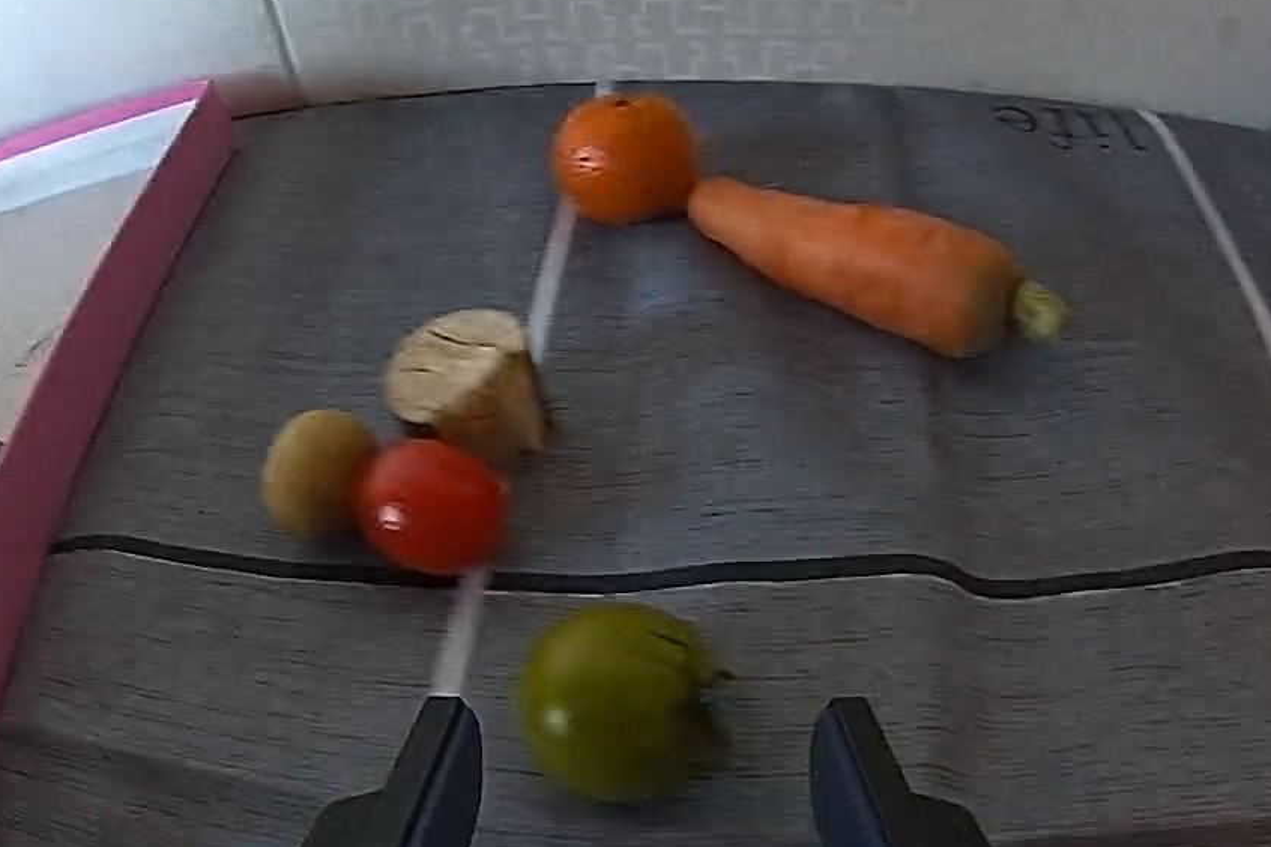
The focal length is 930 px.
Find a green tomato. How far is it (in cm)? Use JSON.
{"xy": [616, 699], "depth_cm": 13.5}
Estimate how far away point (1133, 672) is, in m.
0.150
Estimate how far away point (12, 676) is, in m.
0.173
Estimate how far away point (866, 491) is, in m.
0.183
